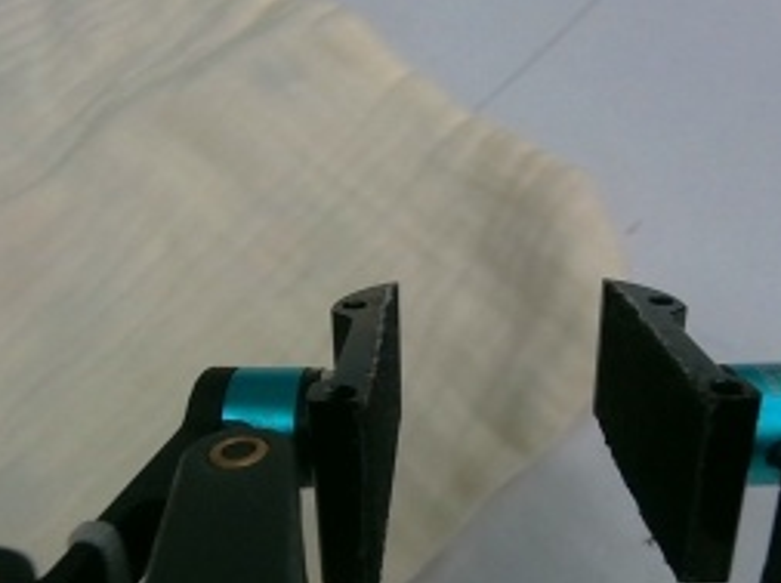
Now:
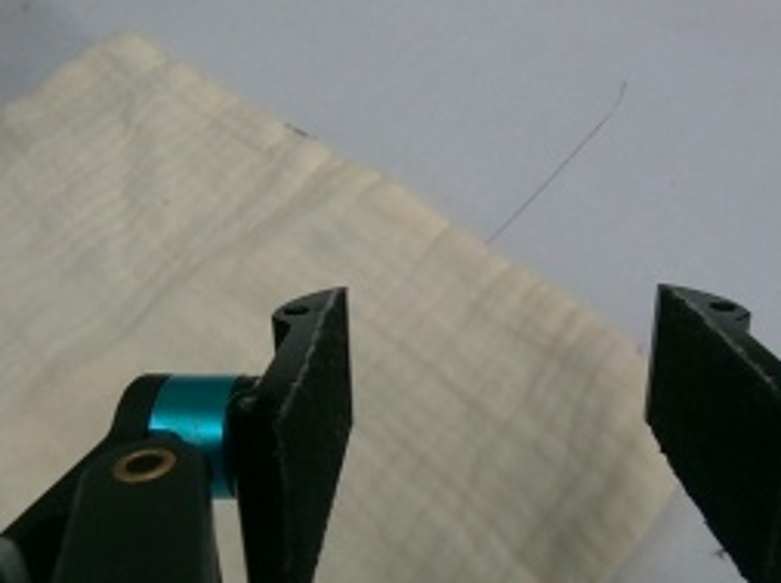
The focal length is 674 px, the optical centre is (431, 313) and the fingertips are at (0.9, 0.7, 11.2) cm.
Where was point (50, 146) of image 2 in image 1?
out of view
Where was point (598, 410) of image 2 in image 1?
[553, 255]
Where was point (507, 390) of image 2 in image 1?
[463, 240]
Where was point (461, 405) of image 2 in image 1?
[417, 257]
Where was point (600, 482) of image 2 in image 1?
[552, 331]
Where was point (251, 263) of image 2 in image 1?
[190, 95]
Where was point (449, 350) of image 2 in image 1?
[403, 199]
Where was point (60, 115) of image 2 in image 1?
out of view
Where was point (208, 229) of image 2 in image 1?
[145, 62]
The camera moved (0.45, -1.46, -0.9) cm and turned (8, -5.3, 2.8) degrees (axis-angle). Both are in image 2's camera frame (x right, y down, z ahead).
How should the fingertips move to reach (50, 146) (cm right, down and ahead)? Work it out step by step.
Same point in image 1: out of view, so can't triangulate
Estimated depth ≈ 26.0 cm
Right of the camera = (x - centre x) × depth / focal length = (50 - 431) × 26.0 / 674 = -14.7 cm
Down from the camera = (y - centre y) × depth / focal length = (146 - 313) × 26.0 / 674 = -6.4 cm
Offset = (right, down, depth) - fingertips = (-14.7, -6.4, 26.0) - (0.9, 0.7, 11.2) = (-15.6, -7.1, 14.8) cm
Between the fingers? no
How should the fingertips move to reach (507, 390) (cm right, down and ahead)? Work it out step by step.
Same point in image 1: (463, 240)
Lens distortion: small
Without the rotation = (463, 240) rotated by (-8, 5.3, -2.8) degrees = (524, 331)
Parallax in y = 331 - 390 = -59 px
Pixels from centre = 331 - 313 = 18 px
Depth = (focal length × move down - pixels from centre × move ahead) / parallax = (674 × (-1.46) - 18 × (-0.9)) / (-59) = (-984.04 - (-16.2)) / (-59) = -967.84 / (-59) = 16.4 cm
Right of the camera = (x - centre x) × depth / focal length = (507 - 431) × 16.4 / 674 = 1.8 cm
Down from the camera = (y - centre y) × depth / focal length = (390 - 313) × 16.4 / 674 = 1.9 cm
Offset = (right, down, depth) - fingertips = (1.8, 1.9, 16.4) - (0.9, 0.7, 11.2) = (0.9, 1.2, 5.2) cm
Between the fingers? no
